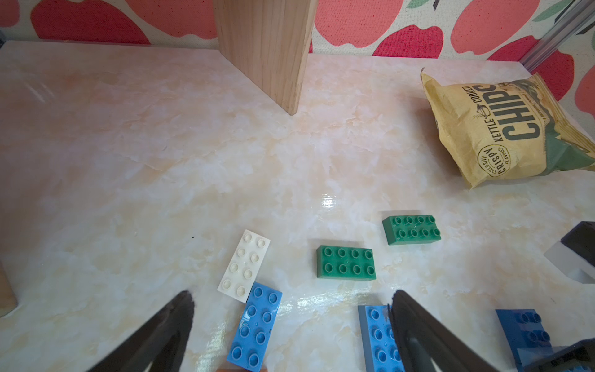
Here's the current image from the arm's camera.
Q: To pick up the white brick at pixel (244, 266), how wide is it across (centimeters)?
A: 3.2 cm wide.
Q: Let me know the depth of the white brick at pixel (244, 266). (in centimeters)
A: I'd estimate 22.1 cm.
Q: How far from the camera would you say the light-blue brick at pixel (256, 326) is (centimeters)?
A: About 19.8 cm from the camera.
